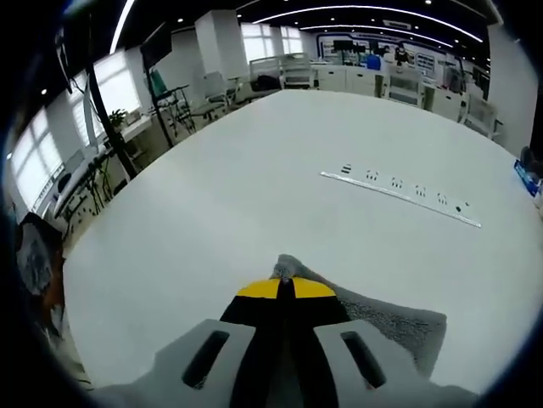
> As seen in the photo, which lies farther from the camera: pixel (360, 316) or pixel (282, 48)?
pixel (282, 48)
> Pixel (186, 255) or pixel (415, 290): which one is farther away from the camera?
pixel (186, 255)
> How far into the scene is pixel (317, 166), counting from the camera? [m] Number only.
0.293
